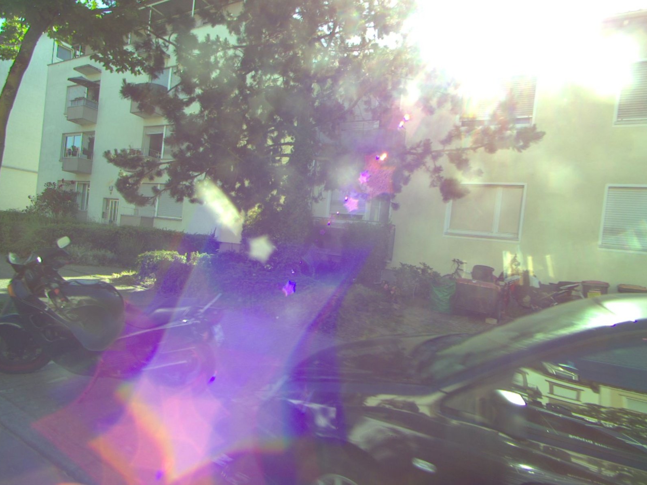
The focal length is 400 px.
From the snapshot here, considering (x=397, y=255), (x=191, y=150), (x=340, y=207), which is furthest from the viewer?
(x=340, y=207)

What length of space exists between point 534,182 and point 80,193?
23.7m

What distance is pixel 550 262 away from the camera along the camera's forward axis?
11.4 metres

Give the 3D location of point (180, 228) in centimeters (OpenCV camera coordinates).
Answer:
(-680, -63, 1865)

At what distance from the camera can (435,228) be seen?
42.5ft

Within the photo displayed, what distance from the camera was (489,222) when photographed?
12.4m

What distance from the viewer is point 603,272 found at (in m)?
10.8

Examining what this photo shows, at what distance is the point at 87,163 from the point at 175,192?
1668cm

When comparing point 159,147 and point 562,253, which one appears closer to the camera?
point 562,253

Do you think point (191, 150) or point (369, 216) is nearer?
point (191, 150)

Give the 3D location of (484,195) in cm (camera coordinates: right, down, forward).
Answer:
(491, -137, 1248)

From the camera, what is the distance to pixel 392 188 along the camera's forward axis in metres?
11.3

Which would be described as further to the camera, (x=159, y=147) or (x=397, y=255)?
(x=159, y=147)

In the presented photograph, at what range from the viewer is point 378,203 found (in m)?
14.1

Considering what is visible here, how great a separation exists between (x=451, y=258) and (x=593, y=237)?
3677mm

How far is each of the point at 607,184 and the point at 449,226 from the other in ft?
13.6

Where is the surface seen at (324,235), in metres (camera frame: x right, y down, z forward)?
(0.02, -0.22, 13.58)

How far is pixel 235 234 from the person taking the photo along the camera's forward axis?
1814 centimetres

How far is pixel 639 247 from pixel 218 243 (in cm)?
1447

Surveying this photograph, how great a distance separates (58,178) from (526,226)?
25.7 meters

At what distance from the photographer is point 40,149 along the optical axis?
30.3 meters

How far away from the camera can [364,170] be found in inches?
403

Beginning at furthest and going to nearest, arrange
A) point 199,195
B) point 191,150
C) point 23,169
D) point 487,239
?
point 23,169 > point 487,239 > point 199,195 > point 191,150
